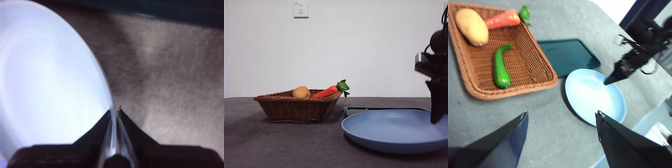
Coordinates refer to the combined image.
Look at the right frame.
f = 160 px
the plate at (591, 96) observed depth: 0.496 meters
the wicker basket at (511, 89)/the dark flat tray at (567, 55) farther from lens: the dark flat tray
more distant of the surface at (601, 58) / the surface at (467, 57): the surface at (601, 58)
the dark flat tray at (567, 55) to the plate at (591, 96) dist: 0.175 meters
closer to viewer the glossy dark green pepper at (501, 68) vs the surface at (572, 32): the glossy dark green pepper at (501, 68)
